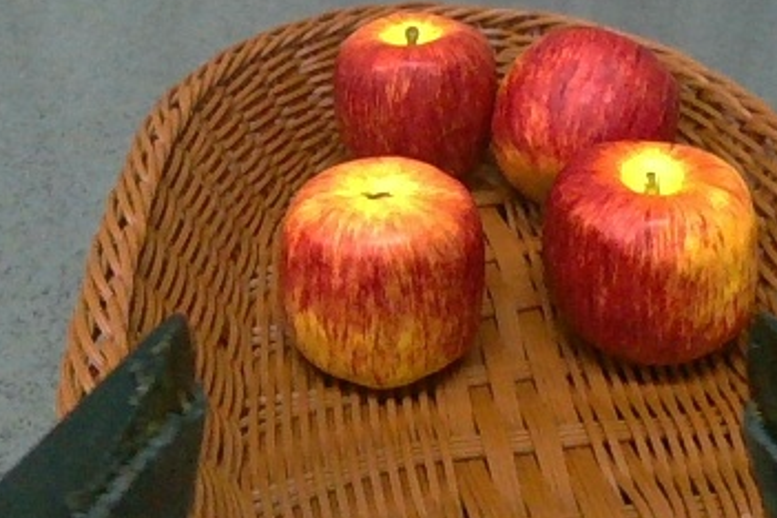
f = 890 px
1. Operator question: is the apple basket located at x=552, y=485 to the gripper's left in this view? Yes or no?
no
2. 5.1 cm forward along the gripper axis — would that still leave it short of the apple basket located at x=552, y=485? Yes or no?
yes
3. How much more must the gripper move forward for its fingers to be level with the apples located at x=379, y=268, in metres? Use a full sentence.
The forward distance from the fingertips along the gripper's axis to the apples located at x=379, y=268 is 0.121 m.
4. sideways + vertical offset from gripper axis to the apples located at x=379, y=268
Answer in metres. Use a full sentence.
The alignment correction needed for the apples located at x=379, y=268 in the gripper's frame is 0.007 m left and 0.087 m down.
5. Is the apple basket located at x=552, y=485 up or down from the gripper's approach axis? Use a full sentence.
In the gripper's frame, the vertical direction toward the apple basket located at x=552, y=485 is down.
